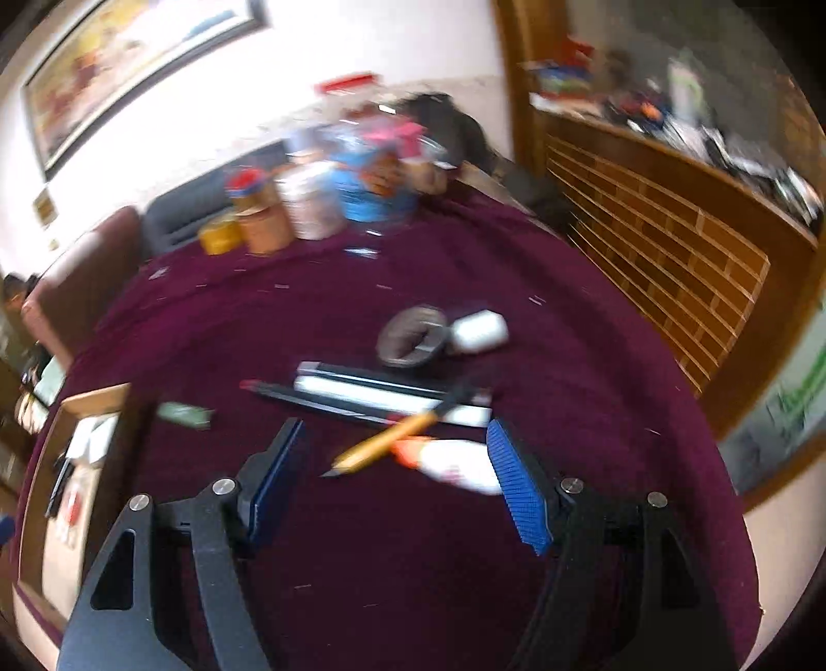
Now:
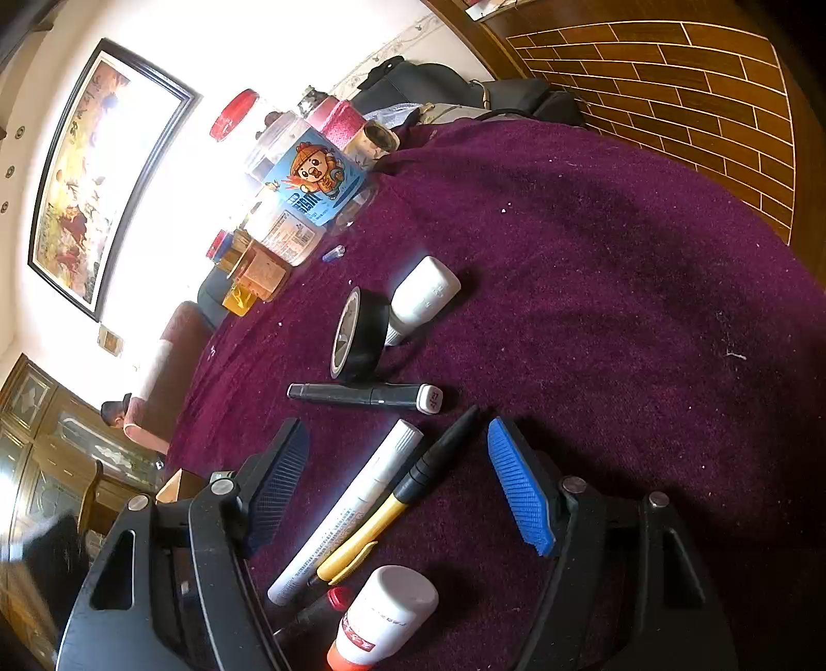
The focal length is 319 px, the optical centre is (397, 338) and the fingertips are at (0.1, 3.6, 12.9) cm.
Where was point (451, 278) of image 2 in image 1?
[504, 334]
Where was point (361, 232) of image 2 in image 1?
[398, 249]
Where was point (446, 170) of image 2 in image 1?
[496, 244]
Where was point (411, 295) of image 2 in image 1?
[471, 331]
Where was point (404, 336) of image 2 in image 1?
[448, 356]
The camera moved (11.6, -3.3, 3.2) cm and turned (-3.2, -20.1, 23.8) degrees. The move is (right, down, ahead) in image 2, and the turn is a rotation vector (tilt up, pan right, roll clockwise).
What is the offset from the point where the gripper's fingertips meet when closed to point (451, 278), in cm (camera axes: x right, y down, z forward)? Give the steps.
In image 1: (504, 334)
Lens distortion: small
Without the rotation = (504, 334) rotated by (3.2, 20.1, -23.8) degrees = (631, 235)
Disparity in x = 631 - 451 = 180 px
Pixels from centre = 631 - 397 = 234 px
Depth = (focal length * move right - pixels from centre * move ahead) / disparity = (319 * 11.6 - 234 * 3.2) / 180 = (3700.4 - 748.8) / 180 = 2951.6 / 180 = 16.4 cm
Right of the camera = (x - centre x) * depth / focal length = (451 - 397) * 16.4 / 319 = 2.8 cm
Down from the camera = (y - centre y) * depth / focal length = (278 - 338) * 16.4 / 319 = -3.1 cm
Offset = (right, down, depth) - fingertips = (2.8, -3.1, 16.4) - (0.1, 3.6, 12.9) = (2.7, -6.7, 3.5) cm
Would the fingertips close on that exact spot? no
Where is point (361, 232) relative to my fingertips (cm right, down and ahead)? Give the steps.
In image 1: (398, 249)
Lens distortion: small
Without the rotation = (398, 249) rotated by (3.2, 20.1, -23.8) degrees = (469, 209)
Disparity in x = 469 - 361 = 108 px
Pixels from centre = 469 - 397 = 72 px
Depth = (focal length * move right - pixels from centre * move ahead) / disparity = (319 * 11.6 - 72 * 3.2) / 108 = (3700.4 - 230.4) / 108 = 3470 / 108 = 32.1 cm
Right of the camera ~ -3.7 cm
Down from the camera ~ -11.1 cm
Offset = (right, down, depth) - fingertips = (-3.7, -11.1, 32.1) - (0.1, 3.6, 12.9) = (-3.8, -14.7, 19.2) cm
Would the fingertips close on that exact spot? no
